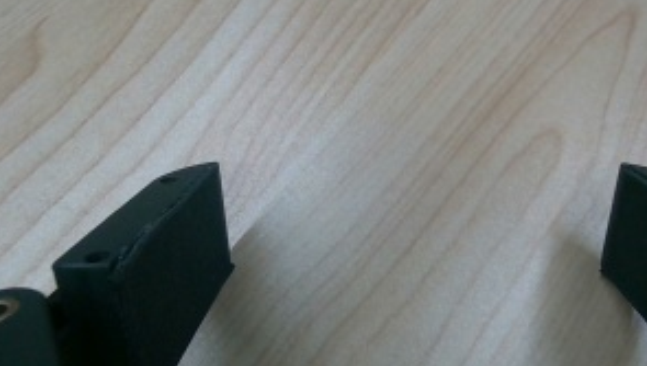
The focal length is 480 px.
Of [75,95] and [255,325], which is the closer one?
[255,325]

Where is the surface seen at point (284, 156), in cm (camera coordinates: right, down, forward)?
(-0.9, -0.6, 11.5)

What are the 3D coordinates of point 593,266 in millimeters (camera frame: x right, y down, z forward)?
(58, 18, 96)

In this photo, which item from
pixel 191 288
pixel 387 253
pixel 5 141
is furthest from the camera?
pixel 5 141

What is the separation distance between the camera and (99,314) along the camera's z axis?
65 mm

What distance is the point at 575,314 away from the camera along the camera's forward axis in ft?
0.30

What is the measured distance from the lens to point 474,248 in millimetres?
100

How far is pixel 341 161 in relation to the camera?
0.371 ft

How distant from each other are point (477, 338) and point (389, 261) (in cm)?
2.4

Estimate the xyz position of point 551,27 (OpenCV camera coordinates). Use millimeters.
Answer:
(63, -43, 125)

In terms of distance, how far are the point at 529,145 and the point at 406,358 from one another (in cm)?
5.8

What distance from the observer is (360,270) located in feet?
0.33

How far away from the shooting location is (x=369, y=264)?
3.99 inches

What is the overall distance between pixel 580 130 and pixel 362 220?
0.06 metres

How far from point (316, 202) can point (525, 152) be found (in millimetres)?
51

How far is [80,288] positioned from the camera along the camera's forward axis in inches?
2.52

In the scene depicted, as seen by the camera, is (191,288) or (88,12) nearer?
(191,288)

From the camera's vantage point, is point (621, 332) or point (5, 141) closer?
point (621, 332)

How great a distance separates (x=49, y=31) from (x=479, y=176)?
0.403 feet

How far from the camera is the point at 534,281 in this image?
3.76 inches

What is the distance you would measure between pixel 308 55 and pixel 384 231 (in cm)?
5.3

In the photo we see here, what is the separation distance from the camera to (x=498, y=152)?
0.360 feet

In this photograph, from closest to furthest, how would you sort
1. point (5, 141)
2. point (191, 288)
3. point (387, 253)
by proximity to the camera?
1. point (191, 288)
2. point (387, 253)
3. point (5, 141)
